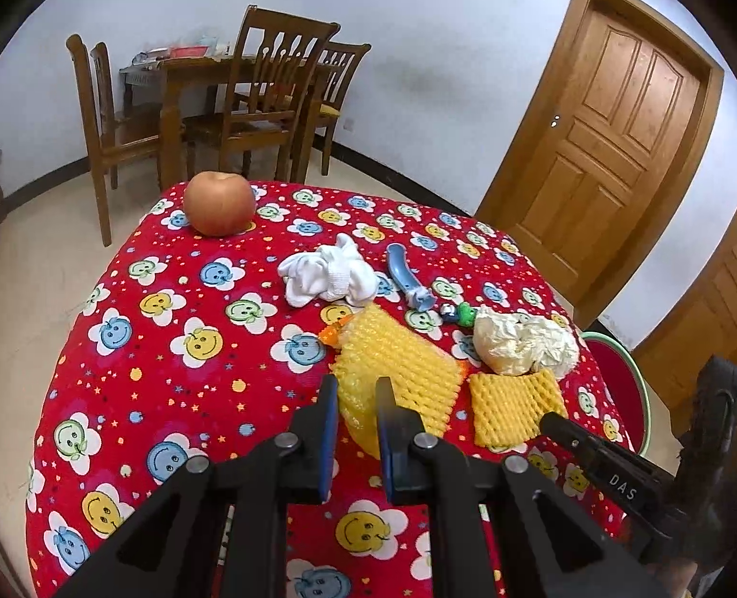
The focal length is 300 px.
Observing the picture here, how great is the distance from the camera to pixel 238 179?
0.838 ft

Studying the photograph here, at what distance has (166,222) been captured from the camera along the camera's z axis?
0.26m

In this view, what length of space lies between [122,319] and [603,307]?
191.9 cm

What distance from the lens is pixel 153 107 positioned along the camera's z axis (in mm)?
1184

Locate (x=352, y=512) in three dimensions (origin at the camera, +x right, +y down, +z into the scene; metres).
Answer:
(-0.008, 0.116, 0.130)

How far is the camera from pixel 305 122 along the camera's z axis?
122.8 centimetres

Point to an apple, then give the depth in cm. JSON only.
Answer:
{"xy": [219, 203], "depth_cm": 23.9}

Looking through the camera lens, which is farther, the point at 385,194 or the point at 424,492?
the point at 385,194

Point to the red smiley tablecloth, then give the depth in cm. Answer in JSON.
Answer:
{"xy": [172, 375], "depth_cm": 15.5}

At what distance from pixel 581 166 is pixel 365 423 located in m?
1.90

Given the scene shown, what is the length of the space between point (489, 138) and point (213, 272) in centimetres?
167.9

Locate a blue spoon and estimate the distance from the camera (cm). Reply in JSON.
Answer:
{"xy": [407, 279], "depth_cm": 27.7}

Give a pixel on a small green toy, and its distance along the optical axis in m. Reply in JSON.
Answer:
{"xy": [462, 313], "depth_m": 0.257}

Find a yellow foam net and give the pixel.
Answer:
(397,370)

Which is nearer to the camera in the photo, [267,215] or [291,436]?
[291,436]

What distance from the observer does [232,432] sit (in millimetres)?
145

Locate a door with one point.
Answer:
(618,136)

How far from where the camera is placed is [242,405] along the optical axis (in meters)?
0.16

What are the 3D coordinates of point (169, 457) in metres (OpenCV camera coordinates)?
(-0.111, 0.088, 0.119)

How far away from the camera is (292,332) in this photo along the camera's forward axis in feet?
0.68

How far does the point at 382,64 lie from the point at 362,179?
0.87 metres

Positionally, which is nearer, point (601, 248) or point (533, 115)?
point (533, 115)

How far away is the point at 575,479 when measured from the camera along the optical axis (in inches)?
6.73
